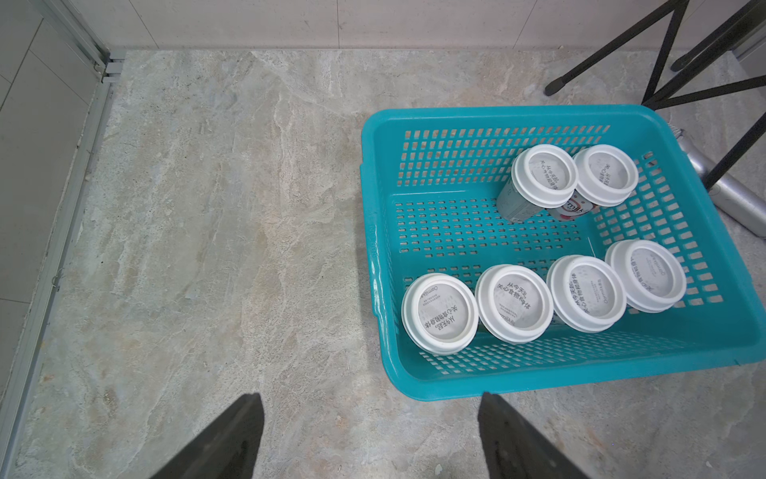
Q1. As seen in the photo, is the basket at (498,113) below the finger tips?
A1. No.

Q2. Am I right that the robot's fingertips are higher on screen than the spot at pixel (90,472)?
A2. Yes.

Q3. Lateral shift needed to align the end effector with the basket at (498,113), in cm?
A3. Best guess: 13.5 cm right.

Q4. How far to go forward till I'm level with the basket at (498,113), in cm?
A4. Looks like 25.8 cm.

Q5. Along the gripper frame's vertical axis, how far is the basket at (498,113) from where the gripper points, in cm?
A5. Shift 8.1 cm up.

